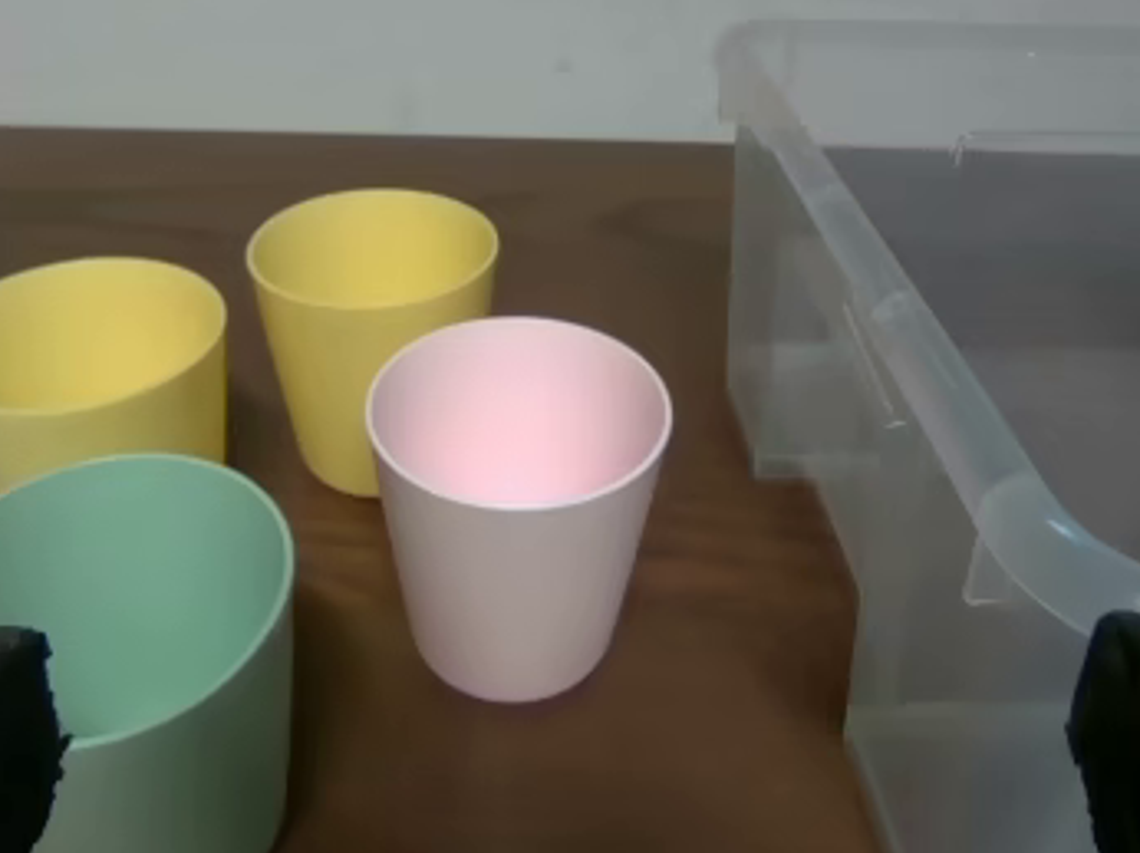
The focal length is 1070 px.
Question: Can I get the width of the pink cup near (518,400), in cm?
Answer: 6.4 centimetres.

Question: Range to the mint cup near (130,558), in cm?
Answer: 25.3 centimetres.

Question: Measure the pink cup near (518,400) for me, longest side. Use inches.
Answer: 3.9 inches.

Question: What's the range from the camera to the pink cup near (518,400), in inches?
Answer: 12.0 inches.

